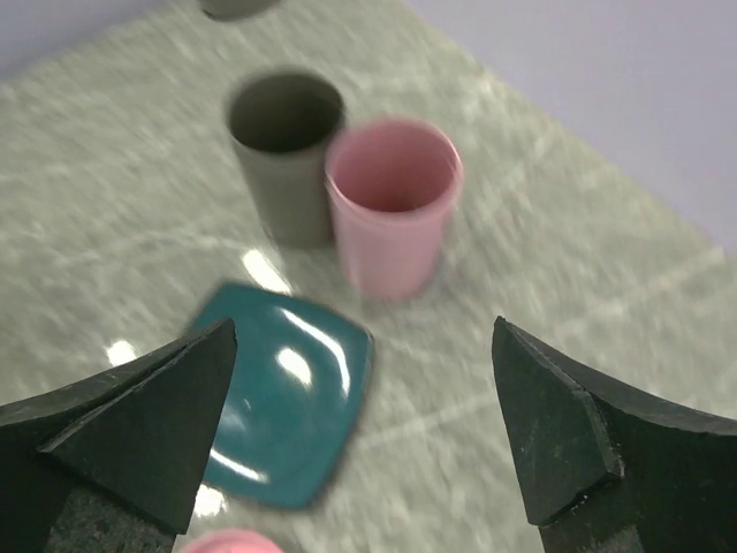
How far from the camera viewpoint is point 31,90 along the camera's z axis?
59.5cm

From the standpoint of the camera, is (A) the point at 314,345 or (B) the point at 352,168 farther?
(A) the point at 314,345

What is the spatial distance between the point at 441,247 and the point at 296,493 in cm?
28.8

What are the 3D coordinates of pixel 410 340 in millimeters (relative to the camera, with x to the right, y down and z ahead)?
(34, 68, 463)

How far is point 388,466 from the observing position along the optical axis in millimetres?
412

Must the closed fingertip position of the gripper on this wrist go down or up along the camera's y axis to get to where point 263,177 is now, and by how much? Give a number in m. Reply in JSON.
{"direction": "up", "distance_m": 0.100}

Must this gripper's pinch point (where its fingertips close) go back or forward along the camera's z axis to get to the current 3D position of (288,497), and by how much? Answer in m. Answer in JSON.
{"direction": "forward", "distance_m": 0.230}

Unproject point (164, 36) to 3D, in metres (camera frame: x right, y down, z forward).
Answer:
(-0.306, -0.341, 0.644)

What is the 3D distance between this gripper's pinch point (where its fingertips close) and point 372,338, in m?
0.301

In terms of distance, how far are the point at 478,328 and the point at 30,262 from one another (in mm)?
490

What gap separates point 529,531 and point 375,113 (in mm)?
496

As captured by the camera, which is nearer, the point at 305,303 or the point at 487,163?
the point at 305,303

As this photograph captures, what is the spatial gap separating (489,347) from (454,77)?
0.379 m

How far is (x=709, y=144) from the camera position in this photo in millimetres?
466

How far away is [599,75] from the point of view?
515 millimetres

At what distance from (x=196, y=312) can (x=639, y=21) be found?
1.741ft

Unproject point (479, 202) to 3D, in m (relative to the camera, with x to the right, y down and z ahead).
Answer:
(0.121, -0.085, 0.535)

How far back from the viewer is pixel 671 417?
0.072 metres

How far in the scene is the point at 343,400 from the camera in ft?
1.368

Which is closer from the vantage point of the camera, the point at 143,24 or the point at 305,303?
the point at 305,303

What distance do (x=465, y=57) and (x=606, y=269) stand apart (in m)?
0.355

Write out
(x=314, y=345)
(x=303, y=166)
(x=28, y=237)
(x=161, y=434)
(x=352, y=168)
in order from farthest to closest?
(x=28, y=237) → (x=314, y=345) → (x=352, y=168) → (x=303, y=166) → (x=161, y=434)

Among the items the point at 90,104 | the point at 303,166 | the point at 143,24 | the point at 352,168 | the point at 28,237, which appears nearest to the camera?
the point at 303,166

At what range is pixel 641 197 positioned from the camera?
544 mm

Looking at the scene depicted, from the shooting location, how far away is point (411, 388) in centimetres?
44.3

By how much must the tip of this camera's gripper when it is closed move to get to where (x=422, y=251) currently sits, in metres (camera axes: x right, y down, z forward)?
(0.045, -0.038, 0.251)

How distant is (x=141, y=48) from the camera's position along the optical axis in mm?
632
